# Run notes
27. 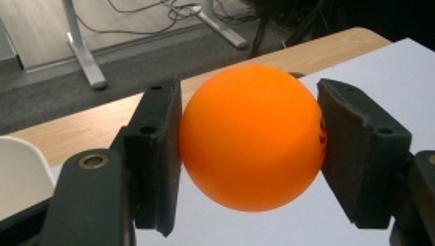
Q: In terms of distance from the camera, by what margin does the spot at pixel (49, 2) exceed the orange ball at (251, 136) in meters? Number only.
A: 2.17
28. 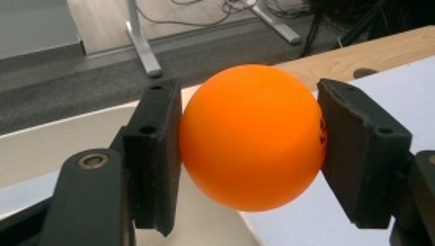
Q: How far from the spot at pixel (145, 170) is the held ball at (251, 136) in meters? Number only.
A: 0.03
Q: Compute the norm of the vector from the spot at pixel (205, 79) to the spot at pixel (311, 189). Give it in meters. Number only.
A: 1.34
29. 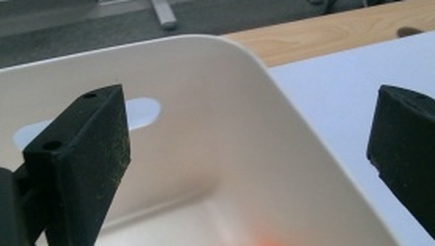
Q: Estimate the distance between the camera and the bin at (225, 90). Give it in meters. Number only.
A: 0.20
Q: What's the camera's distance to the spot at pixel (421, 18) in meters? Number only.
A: 0.53
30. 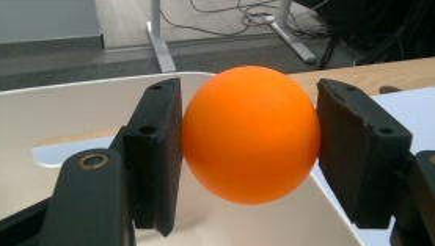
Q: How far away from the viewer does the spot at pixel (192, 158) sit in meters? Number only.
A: 0.10
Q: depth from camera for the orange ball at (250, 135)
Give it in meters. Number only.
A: 0.09
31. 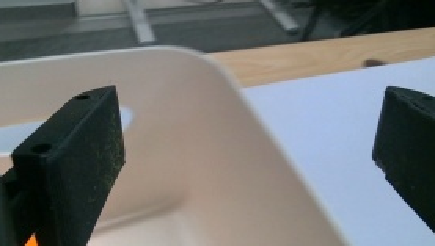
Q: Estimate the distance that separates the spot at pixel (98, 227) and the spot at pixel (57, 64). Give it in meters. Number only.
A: 0.14
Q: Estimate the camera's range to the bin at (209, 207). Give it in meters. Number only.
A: 0.25
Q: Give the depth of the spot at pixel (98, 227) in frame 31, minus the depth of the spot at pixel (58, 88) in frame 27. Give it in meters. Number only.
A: -1.31
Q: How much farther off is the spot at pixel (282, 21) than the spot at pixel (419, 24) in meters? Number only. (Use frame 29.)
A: 1.18
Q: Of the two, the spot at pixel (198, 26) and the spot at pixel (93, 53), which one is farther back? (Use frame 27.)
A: spot at pixel (198, 26)
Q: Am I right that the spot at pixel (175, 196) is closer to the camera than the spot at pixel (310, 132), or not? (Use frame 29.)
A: No.
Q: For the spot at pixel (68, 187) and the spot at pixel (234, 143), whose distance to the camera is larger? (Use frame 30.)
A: spot at pixel (234, 143)
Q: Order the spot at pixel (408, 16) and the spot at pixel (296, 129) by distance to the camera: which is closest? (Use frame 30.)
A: spot at pixel (296, 129)
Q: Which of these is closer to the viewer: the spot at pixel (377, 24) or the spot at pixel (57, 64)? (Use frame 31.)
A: spot at pixel (57, 64)
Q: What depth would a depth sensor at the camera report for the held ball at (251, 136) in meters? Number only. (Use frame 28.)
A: 0.09
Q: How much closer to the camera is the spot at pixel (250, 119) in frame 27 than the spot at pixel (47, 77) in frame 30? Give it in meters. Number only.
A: 1.47
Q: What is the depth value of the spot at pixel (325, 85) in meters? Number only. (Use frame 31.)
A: 0.44
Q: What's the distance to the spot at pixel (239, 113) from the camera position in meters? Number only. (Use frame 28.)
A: 0.09
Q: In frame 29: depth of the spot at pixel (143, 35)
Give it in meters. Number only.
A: 1.55
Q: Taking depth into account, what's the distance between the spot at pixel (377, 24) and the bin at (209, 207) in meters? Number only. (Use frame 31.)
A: 1.60
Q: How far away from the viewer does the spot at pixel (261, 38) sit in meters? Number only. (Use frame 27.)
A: 2.00
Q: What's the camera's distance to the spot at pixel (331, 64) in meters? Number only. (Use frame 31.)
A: 0.52
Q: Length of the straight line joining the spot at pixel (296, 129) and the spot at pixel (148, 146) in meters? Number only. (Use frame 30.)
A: 0.04
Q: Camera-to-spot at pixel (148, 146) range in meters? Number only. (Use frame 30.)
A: 0.08
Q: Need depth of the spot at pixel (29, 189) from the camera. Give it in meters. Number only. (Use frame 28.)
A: 0.33
